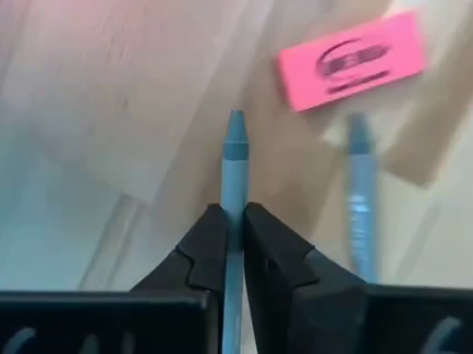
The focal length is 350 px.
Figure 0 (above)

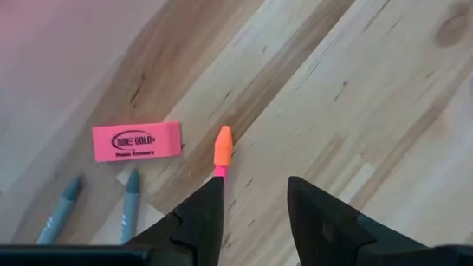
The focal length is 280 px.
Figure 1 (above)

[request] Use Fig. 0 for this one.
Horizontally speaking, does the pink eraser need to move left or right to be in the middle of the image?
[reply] left
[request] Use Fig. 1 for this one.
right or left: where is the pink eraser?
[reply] left
